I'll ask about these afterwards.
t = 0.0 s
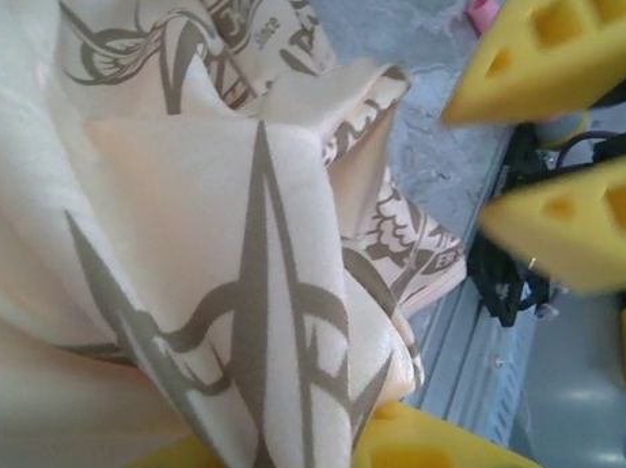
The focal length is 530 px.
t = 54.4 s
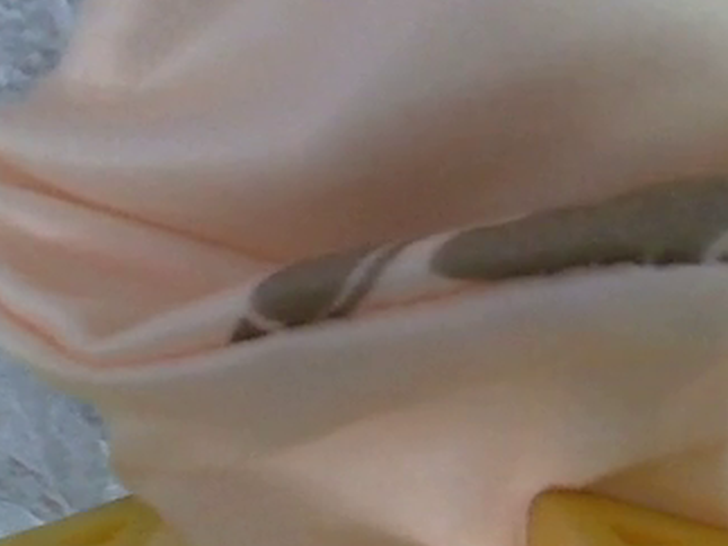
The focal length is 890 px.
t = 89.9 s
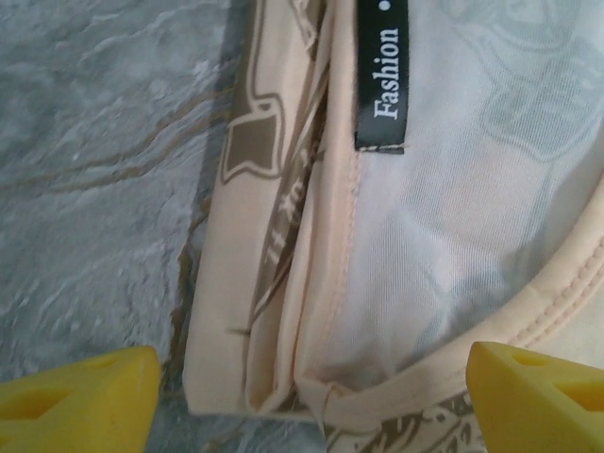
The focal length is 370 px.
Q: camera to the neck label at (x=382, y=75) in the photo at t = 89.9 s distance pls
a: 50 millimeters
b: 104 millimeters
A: b
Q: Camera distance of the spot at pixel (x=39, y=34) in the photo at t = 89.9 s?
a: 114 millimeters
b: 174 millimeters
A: a
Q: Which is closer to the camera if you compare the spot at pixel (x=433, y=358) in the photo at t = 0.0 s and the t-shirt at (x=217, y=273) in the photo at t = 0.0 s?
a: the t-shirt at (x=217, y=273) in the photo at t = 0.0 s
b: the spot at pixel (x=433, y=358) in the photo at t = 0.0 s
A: a
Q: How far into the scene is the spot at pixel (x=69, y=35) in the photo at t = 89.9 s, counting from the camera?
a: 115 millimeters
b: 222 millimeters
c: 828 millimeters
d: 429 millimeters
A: a
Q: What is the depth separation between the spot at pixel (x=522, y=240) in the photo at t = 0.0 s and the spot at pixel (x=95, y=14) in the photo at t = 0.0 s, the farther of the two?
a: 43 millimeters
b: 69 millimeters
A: a
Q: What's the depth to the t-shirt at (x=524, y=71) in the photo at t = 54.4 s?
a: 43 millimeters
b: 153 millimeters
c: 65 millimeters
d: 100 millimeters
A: c
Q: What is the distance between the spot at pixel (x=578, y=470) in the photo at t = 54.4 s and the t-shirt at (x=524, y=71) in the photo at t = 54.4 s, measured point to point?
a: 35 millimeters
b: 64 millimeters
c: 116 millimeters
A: a
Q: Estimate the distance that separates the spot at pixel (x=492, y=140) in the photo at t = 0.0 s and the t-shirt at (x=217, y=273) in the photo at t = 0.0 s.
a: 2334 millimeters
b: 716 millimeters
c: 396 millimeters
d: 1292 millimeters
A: c
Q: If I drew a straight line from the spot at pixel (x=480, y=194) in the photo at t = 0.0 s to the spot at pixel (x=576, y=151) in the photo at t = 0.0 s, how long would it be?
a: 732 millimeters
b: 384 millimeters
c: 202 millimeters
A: c
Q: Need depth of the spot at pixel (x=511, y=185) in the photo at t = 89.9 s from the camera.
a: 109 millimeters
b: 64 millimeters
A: a
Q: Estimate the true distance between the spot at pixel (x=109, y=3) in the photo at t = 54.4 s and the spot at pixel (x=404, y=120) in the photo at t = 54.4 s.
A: 26 millimeters
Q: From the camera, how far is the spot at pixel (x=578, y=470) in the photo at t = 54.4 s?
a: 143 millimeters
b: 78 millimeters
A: b
